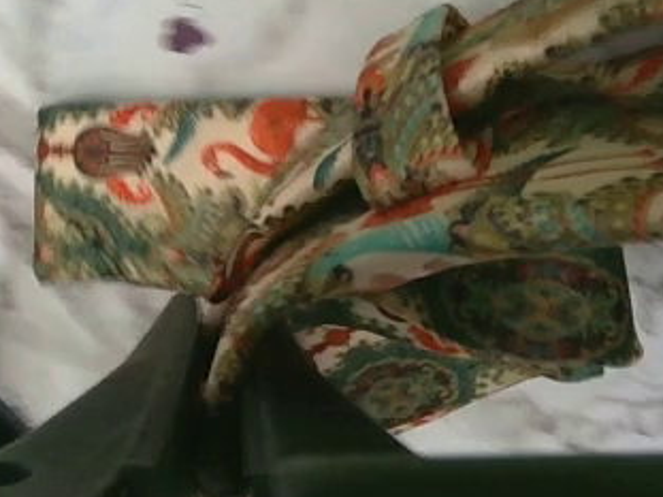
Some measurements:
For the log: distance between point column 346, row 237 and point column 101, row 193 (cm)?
7.1 cm
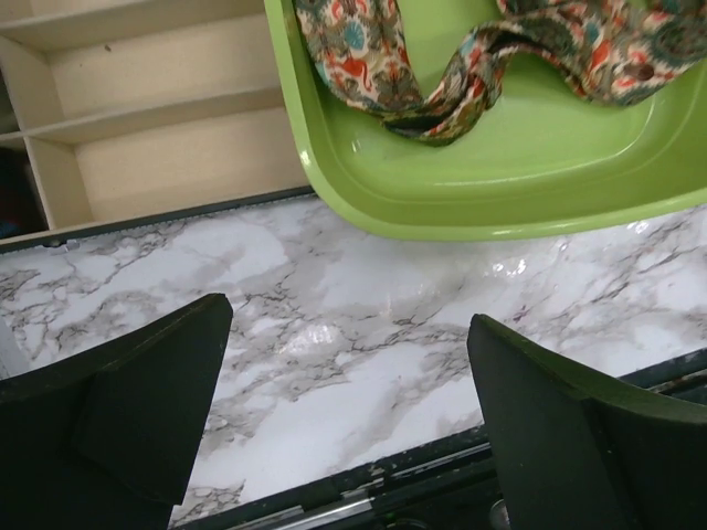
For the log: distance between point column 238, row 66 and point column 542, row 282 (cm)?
26.5 cm
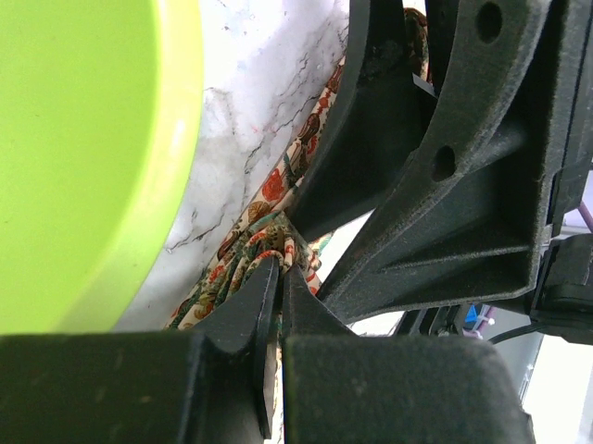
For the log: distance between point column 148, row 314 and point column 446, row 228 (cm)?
11.6 cm
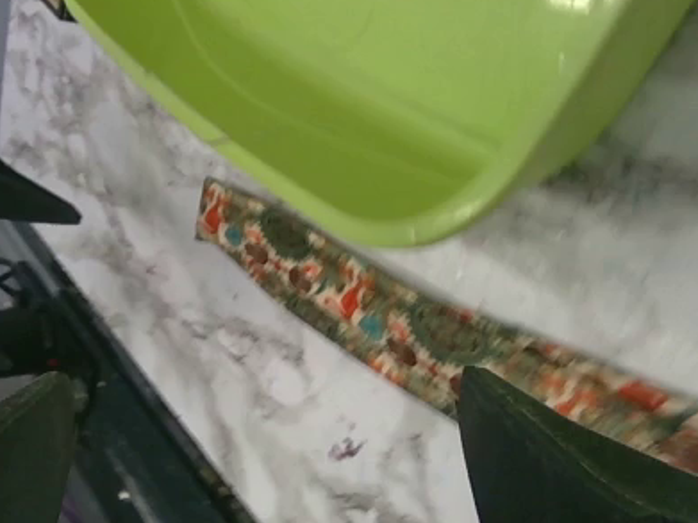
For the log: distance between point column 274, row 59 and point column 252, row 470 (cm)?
23.6 cm
